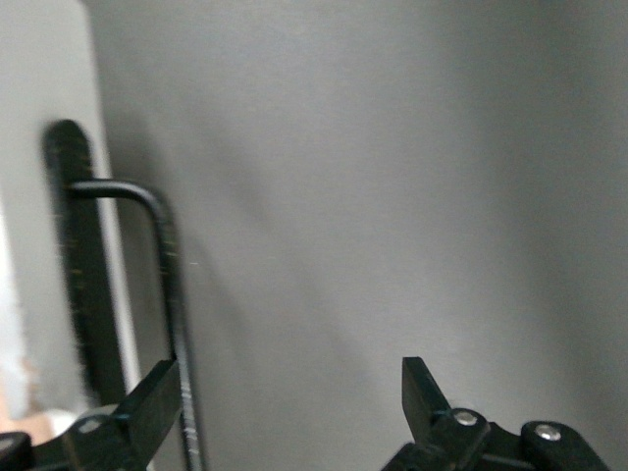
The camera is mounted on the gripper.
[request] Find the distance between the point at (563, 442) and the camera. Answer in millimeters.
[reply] 93mm
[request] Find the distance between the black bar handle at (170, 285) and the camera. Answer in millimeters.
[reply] 154mm
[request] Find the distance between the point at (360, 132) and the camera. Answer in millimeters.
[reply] 282mm
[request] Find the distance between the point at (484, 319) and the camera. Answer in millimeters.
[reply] 315mm
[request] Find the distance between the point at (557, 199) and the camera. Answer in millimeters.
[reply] 304mm
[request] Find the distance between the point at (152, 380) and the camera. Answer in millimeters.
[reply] 132mm
